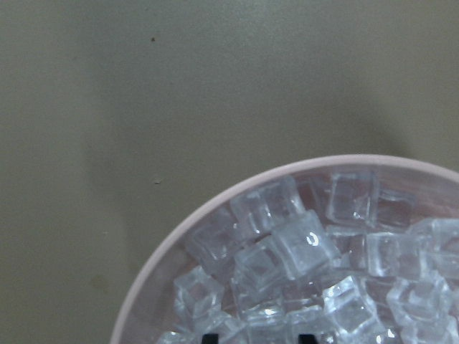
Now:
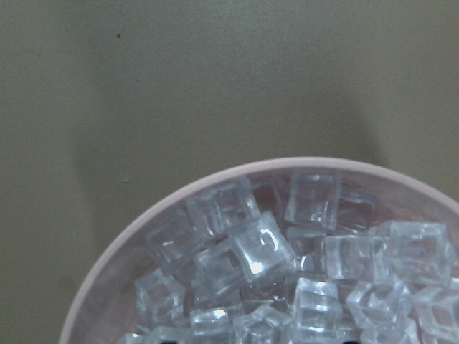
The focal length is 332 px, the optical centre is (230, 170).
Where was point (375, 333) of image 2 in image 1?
[415, 330]
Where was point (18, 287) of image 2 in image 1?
[51, 287]
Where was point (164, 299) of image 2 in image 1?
[203, 298]
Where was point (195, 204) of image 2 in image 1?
[239, 203]
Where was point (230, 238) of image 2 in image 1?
[274, 236]
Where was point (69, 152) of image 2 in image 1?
[102, 154]
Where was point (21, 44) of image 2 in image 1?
[56, 49]
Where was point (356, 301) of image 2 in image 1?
[395, 297]
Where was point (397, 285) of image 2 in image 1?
[438, 282]
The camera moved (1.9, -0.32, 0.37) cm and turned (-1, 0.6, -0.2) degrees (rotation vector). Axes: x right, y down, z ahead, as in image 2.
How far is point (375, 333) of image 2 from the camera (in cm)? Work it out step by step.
Match in image 1: (415, 330)
Lens distortion: small
With the camera's turn undone = (415, 330) rotated by (1, -0.6, 0.2) degrees = (408, 323)
Disparity in x = 408 - 375 = 33 px
Pixels from centre = 408 - 230 = 178 px
Depth = (focal length * move right - pixels from centre * move ahead) / disparity = (332 * 1.9 - 178 * 0.37) / 33 = (630.8 - 65.86) / 33 = 564.94 / 33 = 17.1 cm
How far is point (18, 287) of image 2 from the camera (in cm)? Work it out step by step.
Match in image 1: (51, 287)
Lens distortion: small
With the camera's turn undone = (51, 287) rotated by (1, -0.6, 0.2) degrees = (47, 281)
Disparity in x = 47 - 18 = 29 px
Pixels from centre = 47 - 230 = -183 px
Depth = (focal length * move right - pixels from centre * move ahead) / disparity = (332 * 1.9 - (-183) * 0.37) / 29 = (630.8 - (-67.71)) / 29 = 698.51 / 29 = 24.1 cm
